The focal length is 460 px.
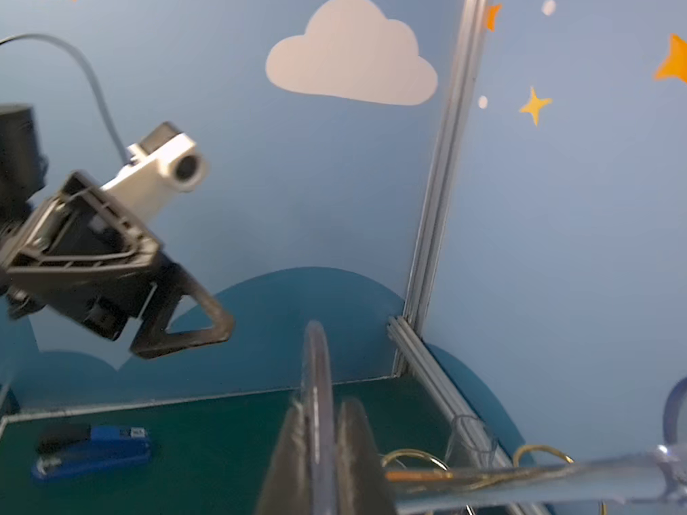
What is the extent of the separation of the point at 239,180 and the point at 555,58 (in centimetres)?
51.0

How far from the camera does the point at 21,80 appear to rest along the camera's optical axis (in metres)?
0.59

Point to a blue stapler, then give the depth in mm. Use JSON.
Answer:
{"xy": [92, 450], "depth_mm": 683}

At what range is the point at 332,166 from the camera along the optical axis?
797 mm

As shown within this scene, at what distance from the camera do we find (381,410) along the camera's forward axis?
0.92 m

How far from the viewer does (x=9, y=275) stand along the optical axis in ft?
0.82

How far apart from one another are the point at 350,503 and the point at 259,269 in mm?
767

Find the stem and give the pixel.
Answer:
[538, 480]

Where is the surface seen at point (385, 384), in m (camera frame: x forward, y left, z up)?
(0.993, -0.082, -0.231)

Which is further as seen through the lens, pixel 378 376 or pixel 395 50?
pixel 378 376

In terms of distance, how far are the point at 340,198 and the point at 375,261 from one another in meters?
0.15

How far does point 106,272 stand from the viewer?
25.1cm

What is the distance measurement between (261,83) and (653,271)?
0.57 metres

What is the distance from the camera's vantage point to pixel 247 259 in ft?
2.66

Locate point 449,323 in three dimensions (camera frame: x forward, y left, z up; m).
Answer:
(0.878, -0.190, -0.103)

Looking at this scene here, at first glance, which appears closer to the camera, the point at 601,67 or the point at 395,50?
the point at 601,67

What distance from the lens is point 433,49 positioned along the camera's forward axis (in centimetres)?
77.4

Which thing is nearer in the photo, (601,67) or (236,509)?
(601,67)

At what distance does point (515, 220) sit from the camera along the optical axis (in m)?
0.72
